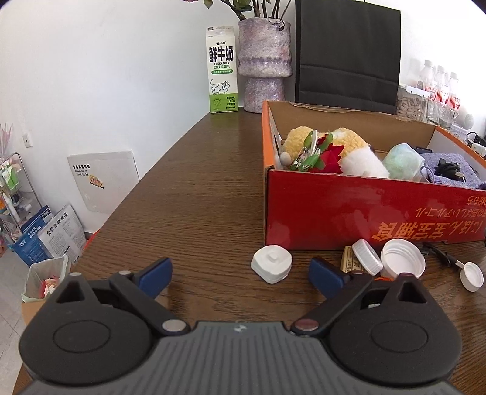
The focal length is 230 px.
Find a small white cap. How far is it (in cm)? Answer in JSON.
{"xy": [272, 261], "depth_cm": 15.7}
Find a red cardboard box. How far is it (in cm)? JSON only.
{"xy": [311, 210], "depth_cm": 14.5}
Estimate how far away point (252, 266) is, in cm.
16.3
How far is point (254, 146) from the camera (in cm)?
35.2
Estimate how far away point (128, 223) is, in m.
0.210
